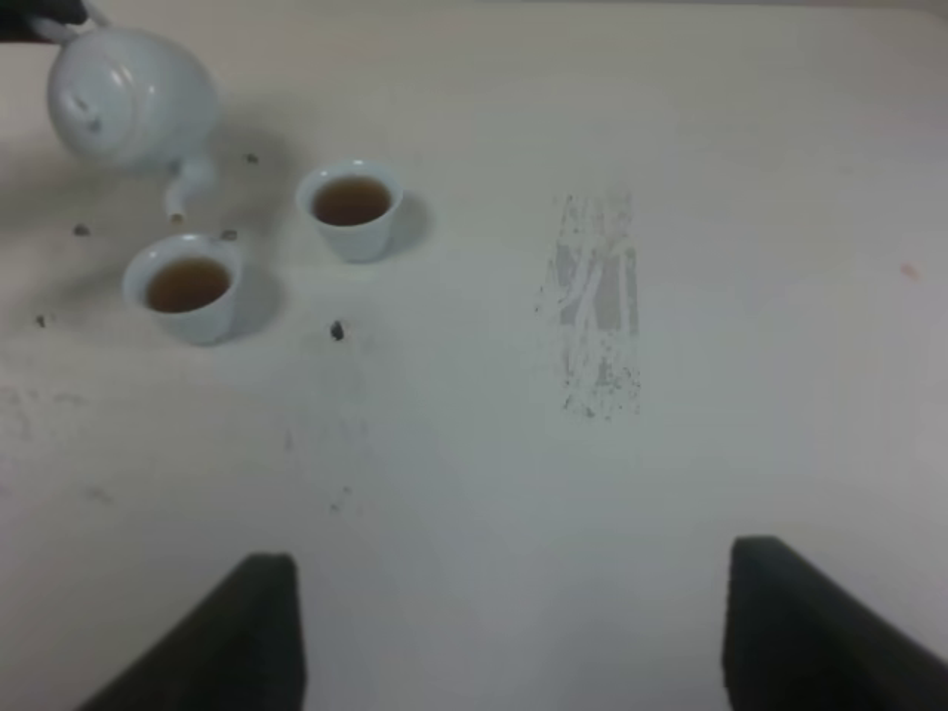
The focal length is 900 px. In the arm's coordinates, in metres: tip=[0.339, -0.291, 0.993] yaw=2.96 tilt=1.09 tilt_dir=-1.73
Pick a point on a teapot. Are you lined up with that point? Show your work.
Teapot: at (126, 97)
Going straight down, the gripper lands: below the picture
Offset right in the picture ≈ -0.155 m
Offset up in the picture ≈ 0.300 m
Picture right, in the arm's axes = (cos(yaw), sin(yaw)) = (cos(2.96), sin(2.96)) = (-0.984, 0.181)
Picture up, in the arm's axes = (-sin(yaw), cos(yaw)) = (-0.181, -0.984)
Move = offset right · picture right + offset up · picture up = -0.155 · (-0.984, 0.181) + 0.300 · (-0.181, -0.984) = (0.098, -0.323) m
Target = tip + move = (0.339, -0.291) + (0.098, -0.323) = (0.437, -0.614) m
Distance to move = √(0.098² + (-0.323)²) = 0.338 m
Lined up (within 0.02 m)? 0.338 ≥ 0.02, so no
